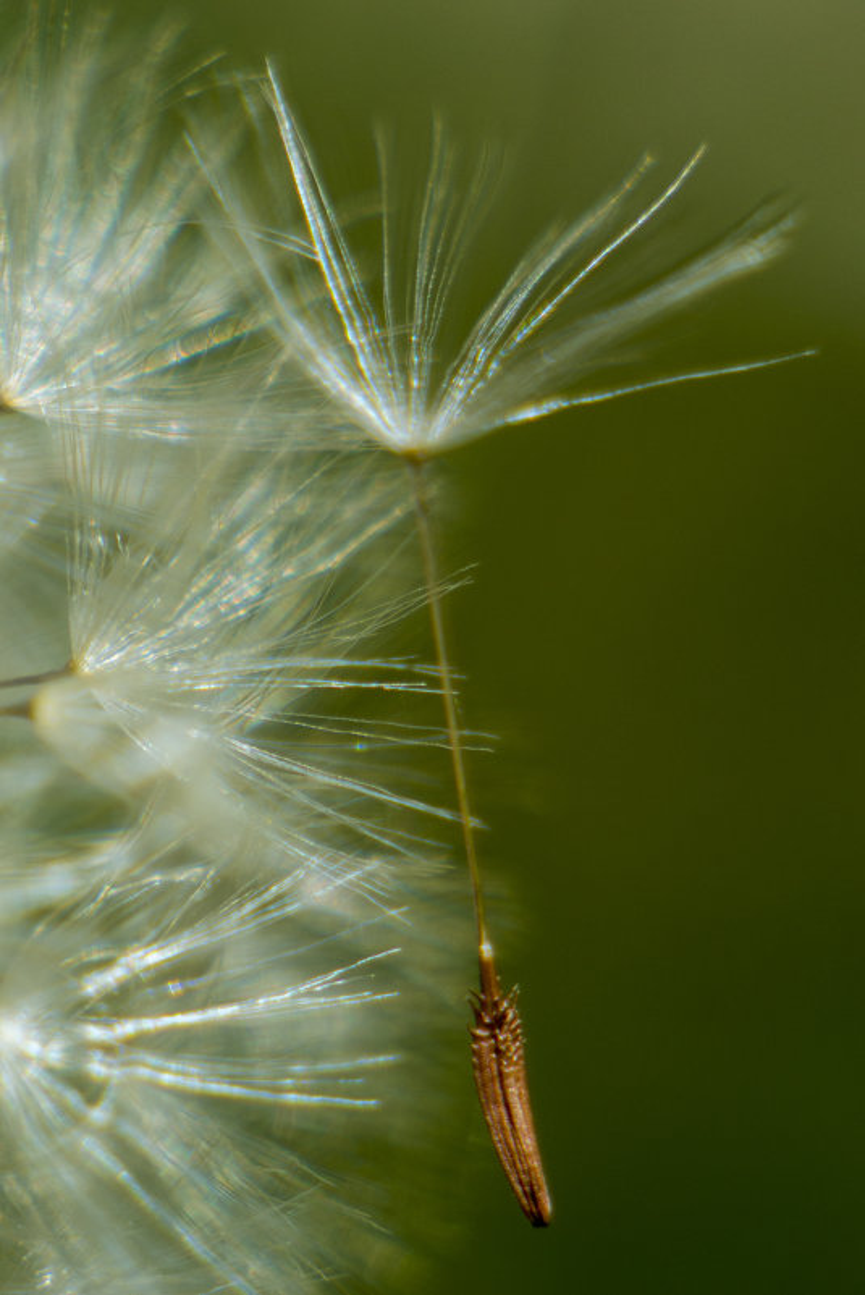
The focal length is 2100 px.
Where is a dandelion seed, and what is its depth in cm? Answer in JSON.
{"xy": [472, 401], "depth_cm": 3.3}
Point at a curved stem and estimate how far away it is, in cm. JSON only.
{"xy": [445, 691], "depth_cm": 3.0}
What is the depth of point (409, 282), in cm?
3.5
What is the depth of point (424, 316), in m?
0.03
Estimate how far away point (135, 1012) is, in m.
0.03
